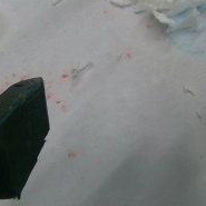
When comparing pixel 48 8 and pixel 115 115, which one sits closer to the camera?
pixel 115 115

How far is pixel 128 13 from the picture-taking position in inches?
7.25

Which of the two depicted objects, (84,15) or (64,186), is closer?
(64,186)

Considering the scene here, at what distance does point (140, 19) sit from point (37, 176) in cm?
12.8

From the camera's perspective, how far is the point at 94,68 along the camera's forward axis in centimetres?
16.4

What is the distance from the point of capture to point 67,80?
16.5 cm

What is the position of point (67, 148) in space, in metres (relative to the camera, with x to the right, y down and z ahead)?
(-0.020, 0.026, 0.138)

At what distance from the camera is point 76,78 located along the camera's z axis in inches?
6.45

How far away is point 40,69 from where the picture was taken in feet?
0.582

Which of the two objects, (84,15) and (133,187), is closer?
(133,187)

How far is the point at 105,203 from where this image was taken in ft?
0.382

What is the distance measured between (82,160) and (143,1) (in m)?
0.125

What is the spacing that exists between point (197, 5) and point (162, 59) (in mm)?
51

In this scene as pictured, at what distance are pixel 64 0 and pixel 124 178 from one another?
0.167 m

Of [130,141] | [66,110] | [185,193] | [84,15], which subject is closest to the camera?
[185,193]

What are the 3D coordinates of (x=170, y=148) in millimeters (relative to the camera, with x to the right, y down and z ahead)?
(35, 23, 121)

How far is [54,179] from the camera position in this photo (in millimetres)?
130

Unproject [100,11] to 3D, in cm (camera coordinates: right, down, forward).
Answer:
(-0.1, -7.3, 19.4)

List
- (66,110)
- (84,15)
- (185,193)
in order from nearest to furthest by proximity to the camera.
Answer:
1. (185,193)
2. (66,110)
3. (84,15)

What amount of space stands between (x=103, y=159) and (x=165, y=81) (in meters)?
0.059

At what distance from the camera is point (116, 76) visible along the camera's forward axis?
0.155m

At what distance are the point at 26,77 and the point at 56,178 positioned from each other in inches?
3.19

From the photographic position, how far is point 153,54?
0.157m
